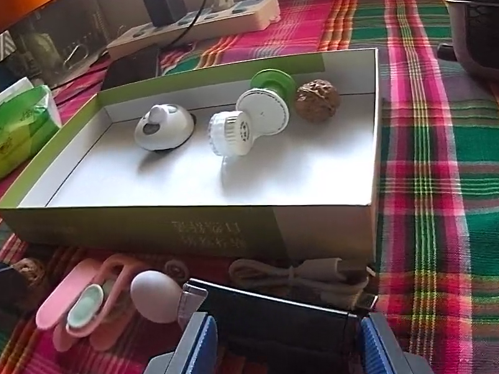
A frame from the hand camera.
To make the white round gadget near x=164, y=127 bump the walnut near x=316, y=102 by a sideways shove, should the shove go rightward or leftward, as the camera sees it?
rightward
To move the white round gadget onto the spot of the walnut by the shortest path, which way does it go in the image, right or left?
right
